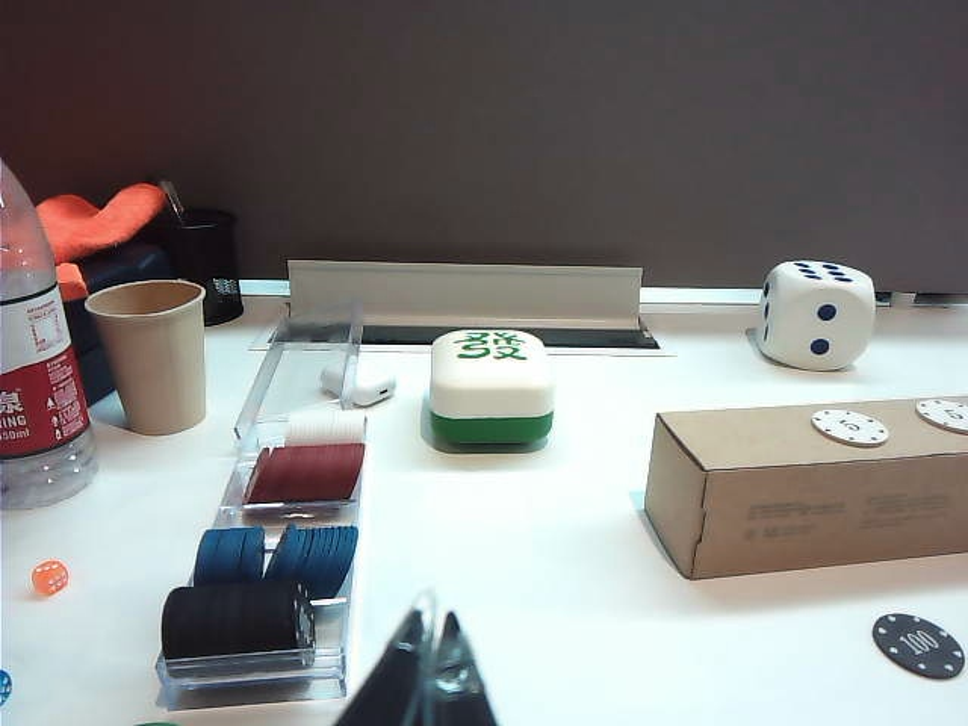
Would pulling the large die at (x=814, y=325) toward the bottle at (x=49, y=462) mean dragging it to the left in the image?
(A) no (B) yes
Answer: (B) yes
Were the paper cup swapped with the large die at (x=814, y=325), would the paper cup move toward the right side of the frame?
(A) no (B) yes
Answer: (B) yes
Suppose the bottle at (x=49, y=462) gets bumped leftward in the photo. Does that move it toward the centre?
(A) yes (B) no
Answer: (B) no
As a diptych made by cutting this image in two, which panel omits the paper cup, left or right?
(A) left (B) right
Answer: (B) right
